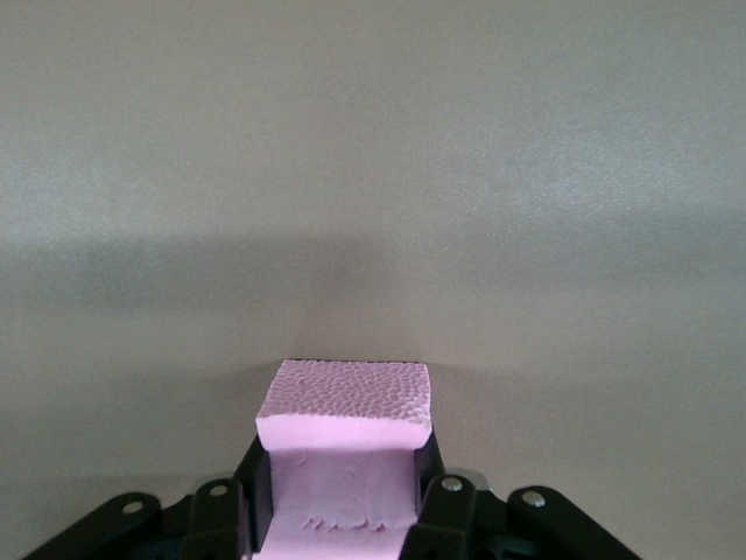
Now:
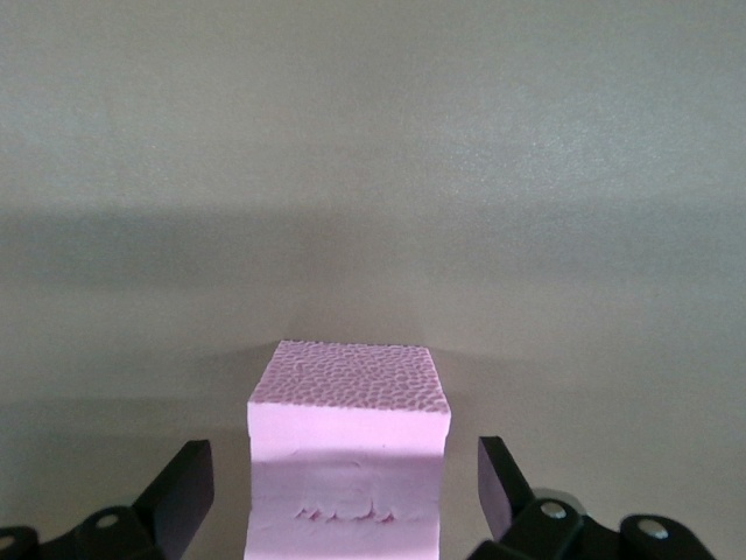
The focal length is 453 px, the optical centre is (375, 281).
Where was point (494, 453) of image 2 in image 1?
on the gripper
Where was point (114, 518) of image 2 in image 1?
on the gripper
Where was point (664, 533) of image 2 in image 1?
on the gripper
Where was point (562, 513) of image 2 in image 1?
on the gripper
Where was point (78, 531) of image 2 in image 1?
on the gripper
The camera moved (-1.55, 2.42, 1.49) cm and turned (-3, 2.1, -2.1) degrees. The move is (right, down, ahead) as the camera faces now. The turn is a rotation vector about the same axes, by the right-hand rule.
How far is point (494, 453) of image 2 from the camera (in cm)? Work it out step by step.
Match in image 1: it moves with the camera, so can't triangulate
Estimated depth ≈ 13.4 cm
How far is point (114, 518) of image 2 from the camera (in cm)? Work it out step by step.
Match in image 1: it moves with the camera, so can't triangulate
Estimated depth ≈ 10.3 cm
